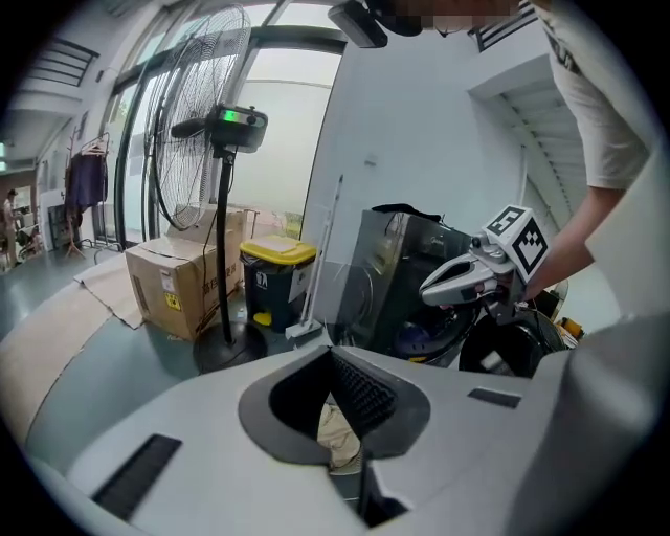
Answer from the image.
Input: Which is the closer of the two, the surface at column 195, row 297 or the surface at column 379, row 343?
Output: The surface at column 379, row 343.
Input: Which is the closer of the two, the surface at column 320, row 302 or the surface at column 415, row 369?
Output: The surface at column 415, row 369.
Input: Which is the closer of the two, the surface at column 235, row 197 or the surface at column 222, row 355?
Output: The surface at column 222, row 355.
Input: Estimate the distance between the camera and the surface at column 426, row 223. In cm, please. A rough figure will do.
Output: 39 cm.
